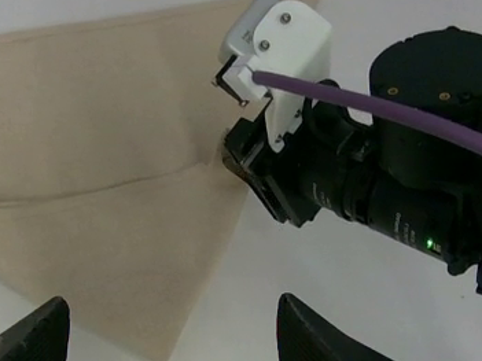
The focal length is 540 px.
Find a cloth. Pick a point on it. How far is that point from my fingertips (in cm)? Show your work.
Where the fingertips would meet: at (167, 302), depth ≈ 14.9 cm
Cloth: at (48, 150), depth ≈ 46.8 cm
Ahead = object depth - fingertip depth = 46.8 - 14.9 = 31.9 cm
Right of the fingertips ≈ -10.7 cm
Down from the fingertips ≈ -9.2 cm
Total distance = √(ahead² + right² + down²) = √(31.9² + (-10.7)² + (-9.2)²) = 34.9 cm
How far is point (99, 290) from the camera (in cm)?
45.0
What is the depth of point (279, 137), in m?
0.323
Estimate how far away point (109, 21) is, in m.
0.516
